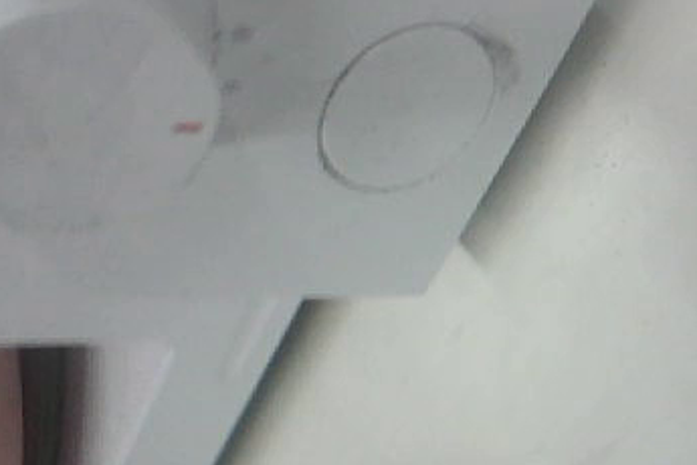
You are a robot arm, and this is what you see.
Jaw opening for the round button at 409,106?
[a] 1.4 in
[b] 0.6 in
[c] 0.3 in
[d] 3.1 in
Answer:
a
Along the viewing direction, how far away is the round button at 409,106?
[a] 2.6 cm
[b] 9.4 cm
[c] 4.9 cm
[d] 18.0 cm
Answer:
d
